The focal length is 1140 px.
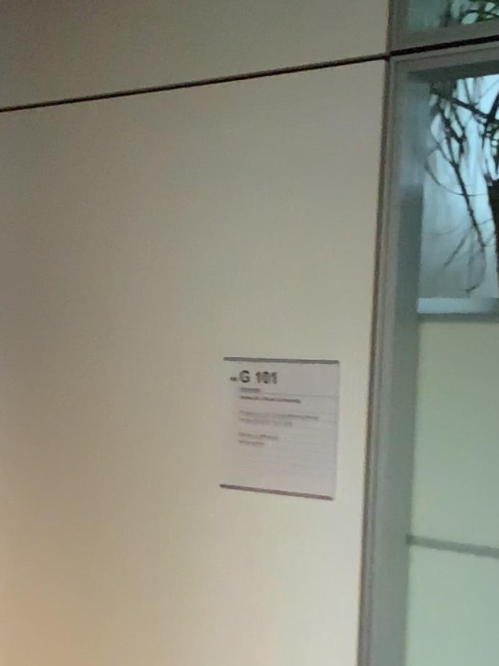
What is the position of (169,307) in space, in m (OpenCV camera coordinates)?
(-0.14, -0.04, 1.92)

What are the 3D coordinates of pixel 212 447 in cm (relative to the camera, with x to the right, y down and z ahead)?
(-6, 19, 187)

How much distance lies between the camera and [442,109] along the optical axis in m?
1.98

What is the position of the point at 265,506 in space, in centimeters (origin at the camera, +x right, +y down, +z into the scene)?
(3, 28, 181)

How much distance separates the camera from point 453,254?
6.44 ft

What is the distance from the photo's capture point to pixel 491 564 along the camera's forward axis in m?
1.72

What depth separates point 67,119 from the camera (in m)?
2.07

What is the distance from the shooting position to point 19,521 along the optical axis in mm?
2106

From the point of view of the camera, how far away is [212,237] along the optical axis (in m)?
1.88

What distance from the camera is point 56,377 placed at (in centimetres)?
206

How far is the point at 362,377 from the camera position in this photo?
5.66 feet

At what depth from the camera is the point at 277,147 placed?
5.96ft
